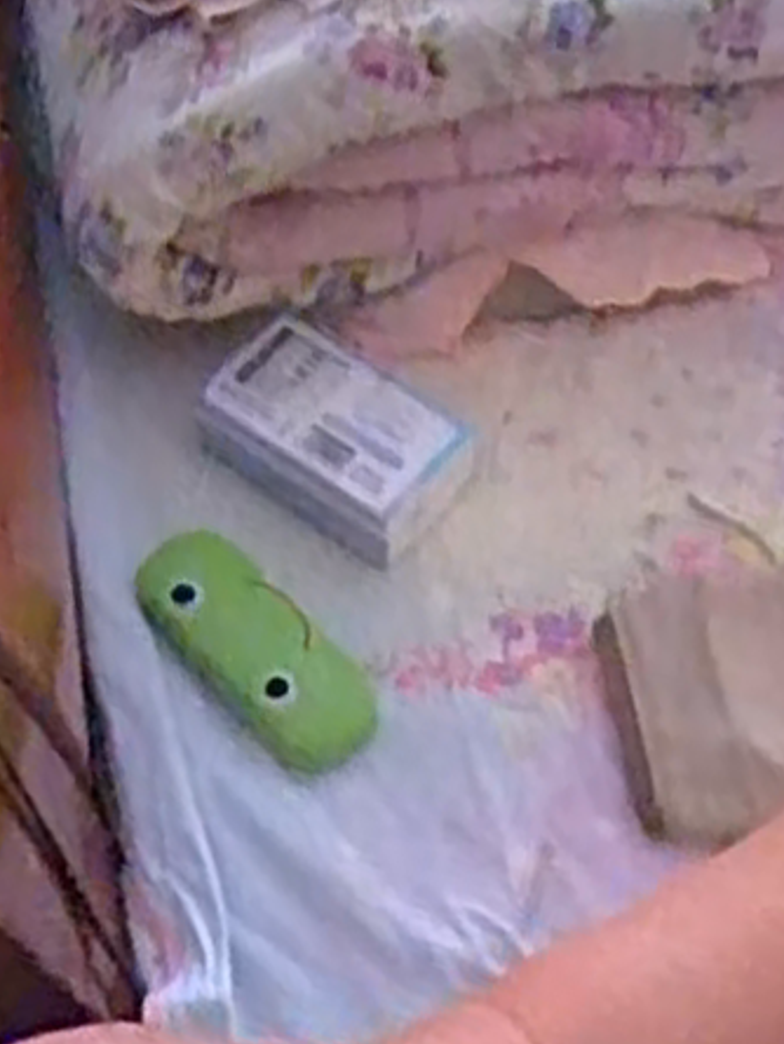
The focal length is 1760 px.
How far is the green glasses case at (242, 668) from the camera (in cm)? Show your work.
Edge pixels: (155, 549), (360, 753)
True size: about 16.0 cm
Size in pixels = sqrt((360 - 155)^2 + (753 - 549)^2) = 289 px
Distance = focal length * true size / size in pixels = 1760 * 16.0 / 289 = 97.4 cm
